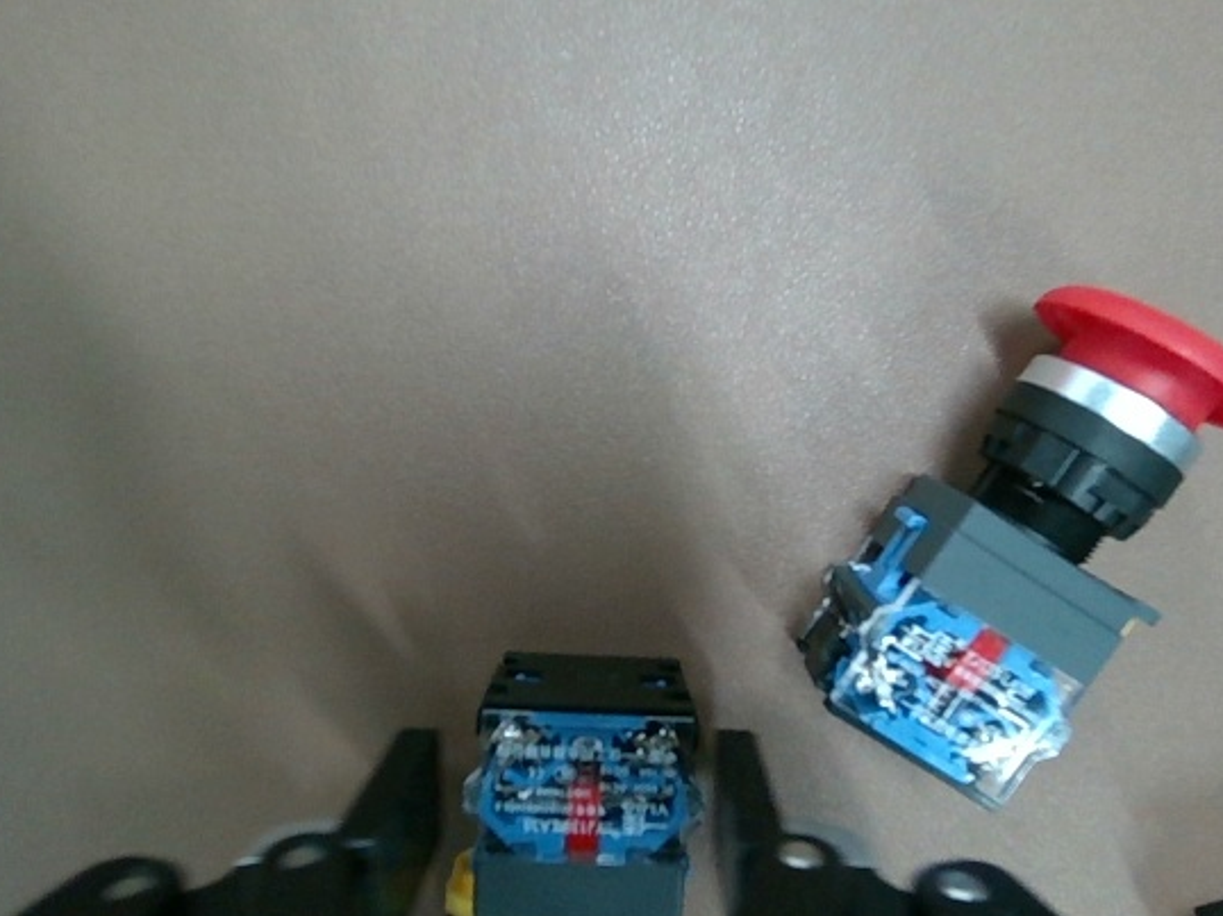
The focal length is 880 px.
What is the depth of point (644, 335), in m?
0.155
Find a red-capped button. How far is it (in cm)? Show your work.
Pixel: (1119, 337)
Edges: (1139, 389), (1176, 322)
Size in the image = √((1176 − 1139)² + (389 − 322)²) = 77 px
Real size ≈ 1.1 cm
Depth = focal length × real size / size in the image = 880 × 1.1 / 77 = 12.6 cm
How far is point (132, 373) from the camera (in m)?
0.153
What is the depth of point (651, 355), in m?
0.155
